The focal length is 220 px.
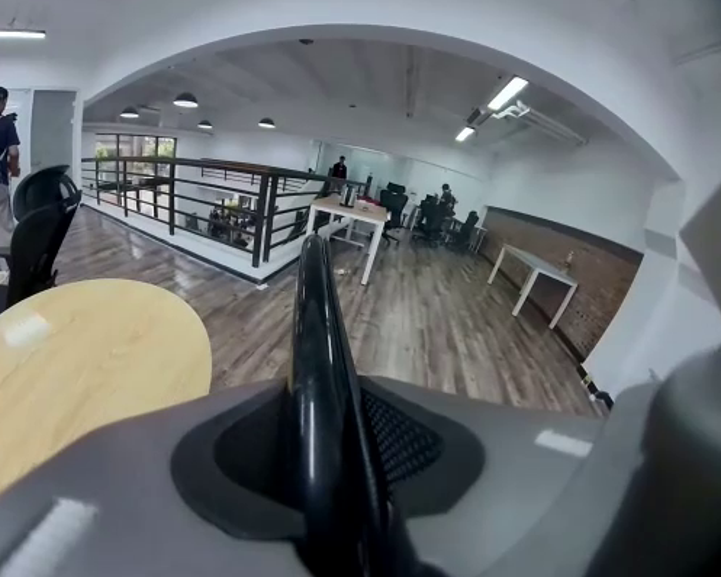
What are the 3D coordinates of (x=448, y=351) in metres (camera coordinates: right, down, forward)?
(0.730, 0.517, 1.752)

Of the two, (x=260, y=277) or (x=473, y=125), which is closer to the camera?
(x=260, y=277)

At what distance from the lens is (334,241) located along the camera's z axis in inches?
136.88

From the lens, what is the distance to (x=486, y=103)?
8.717 feet

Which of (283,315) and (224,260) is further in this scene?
(224,260)

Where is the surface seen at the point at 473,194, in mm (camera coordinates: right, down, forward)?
(2967, -2333, 5145)

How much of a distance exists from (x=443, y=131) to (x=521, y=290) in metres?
4.08

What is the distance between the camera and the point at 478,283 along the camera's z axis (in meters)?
3.56

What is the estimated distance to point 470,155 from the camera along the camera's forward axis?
15.672 ft

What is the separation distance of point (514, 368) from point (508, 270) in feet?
10.76

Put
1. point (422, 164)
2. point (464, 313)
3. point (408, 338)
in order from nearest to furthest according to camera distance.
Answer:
point (408, 338), point (464, 313), point (422, 164)

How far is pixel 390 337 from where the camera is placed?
172.0cm

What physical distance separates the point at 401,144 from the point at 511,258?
3660mm

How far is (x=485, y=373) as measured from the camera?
161.3 centimetres

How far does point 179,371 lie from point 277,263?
1.93 meters

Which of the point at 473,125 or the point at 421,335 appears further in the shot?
the point at 473,125

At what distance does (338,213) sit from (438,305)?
1.48 meters

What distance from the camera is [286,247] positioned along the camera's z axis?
2461 mm

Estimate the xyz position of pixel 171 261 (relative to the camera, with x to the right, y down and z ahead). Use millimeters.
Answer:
(-1846, -244, 1661)

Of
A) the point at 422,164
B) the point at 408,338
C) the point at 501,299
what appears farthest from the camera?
the point at 422,164

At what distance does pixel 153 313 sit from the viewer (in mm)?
336

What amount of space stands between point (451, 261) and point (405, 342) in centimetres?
324.3

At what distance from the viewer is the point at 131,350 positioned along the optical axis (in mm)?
253
